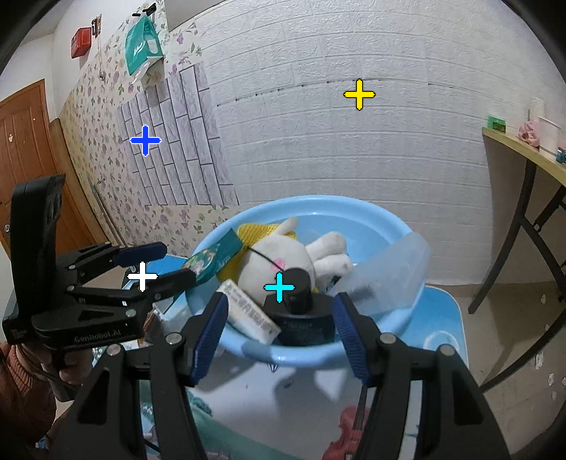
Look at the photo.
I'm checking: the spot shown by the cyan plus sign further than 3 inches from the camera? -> Yes.
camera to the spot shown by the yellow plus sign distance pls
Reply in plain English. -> The distance from the camera to the spot shown by the yellow plus sign is 18.7 inches.
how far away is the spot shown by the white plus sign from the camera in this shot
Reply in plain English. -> The spot shown by the white plus sign lies at roughly 15.2 inches from the camera.
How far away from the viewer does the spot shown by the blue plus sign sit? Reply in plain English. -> From where the picture was taken, the spot shown by the blue plus sign is about 31.1 inches away.
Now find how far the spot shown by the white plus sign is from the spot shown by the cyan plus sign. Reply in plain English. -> Measured in 3D, the distance from the spot shown by the cyan plus sign to the spot shown by the white plus sign is 14.8 inches.
